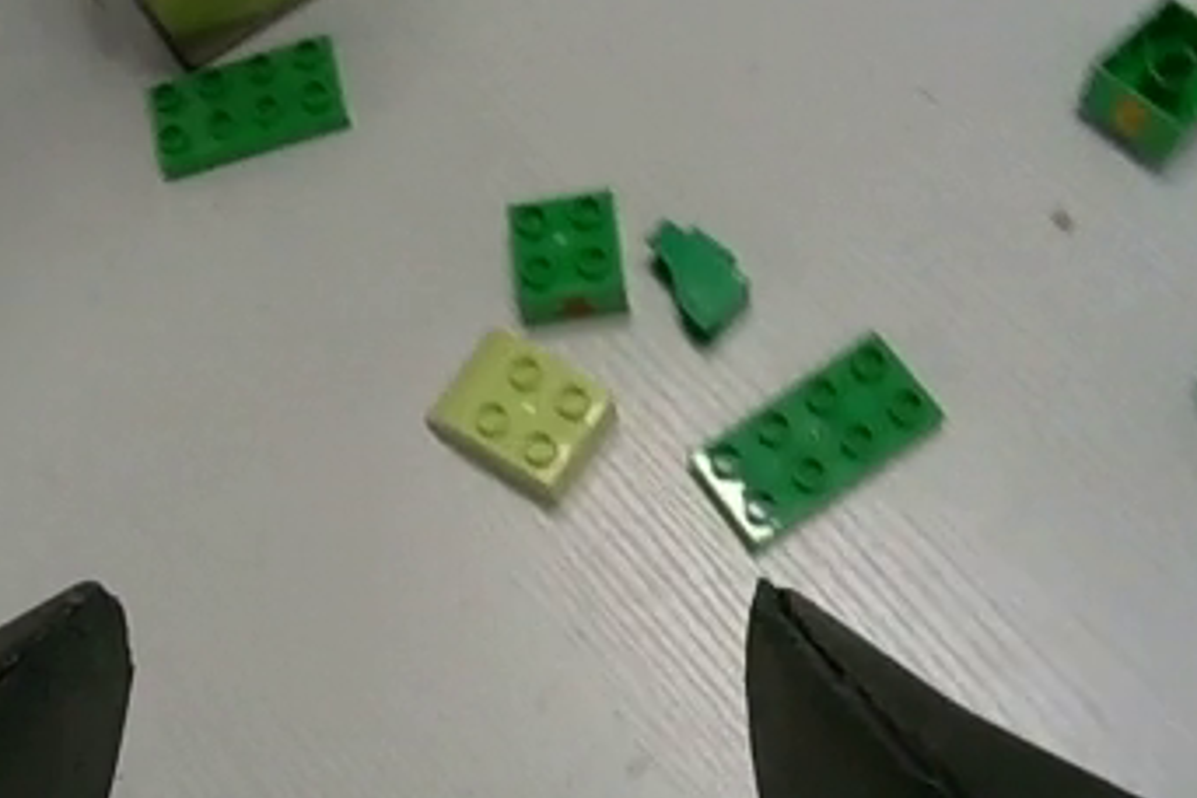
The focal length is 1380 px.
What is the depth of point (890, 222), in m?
0.40
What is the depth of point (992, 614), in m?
0.36
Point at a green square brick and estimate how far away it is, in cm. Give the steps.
Location: (568, 260)
Opposite edges: (559, 202), (574, 317)
Size in the image = sqrt((574 - 559)^2 + (317 - 202)^2) = 116 px
Actual size ≈ 3.4 cm
Distance from the camera = focal length * actual size / size in the image = 1380 * 3.4 / 116 = 40.4 cm
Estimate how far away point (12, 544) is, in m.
0.42
